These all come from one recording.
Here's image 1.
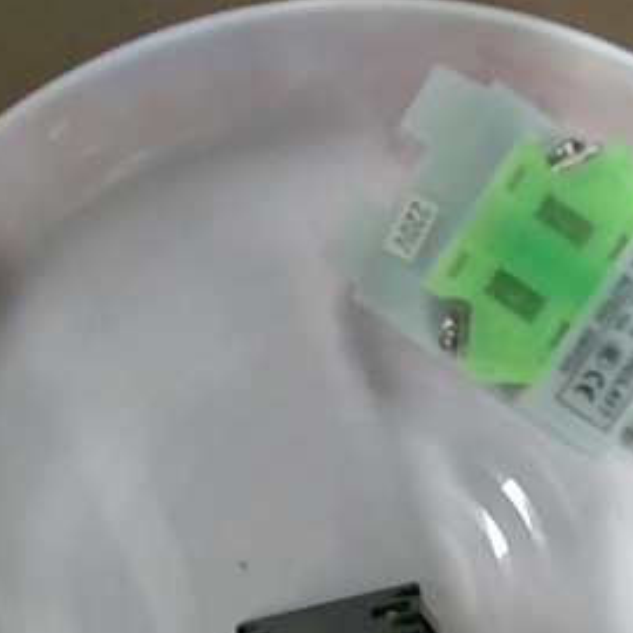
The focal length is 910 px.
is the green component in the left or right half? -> right
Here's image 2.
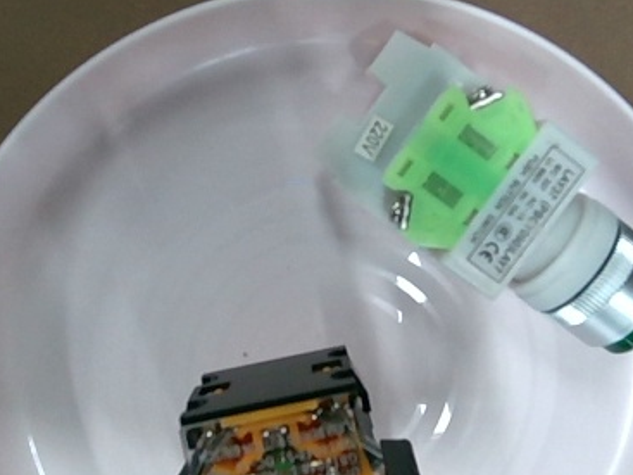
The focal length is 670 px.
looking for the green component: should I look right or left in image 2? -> right
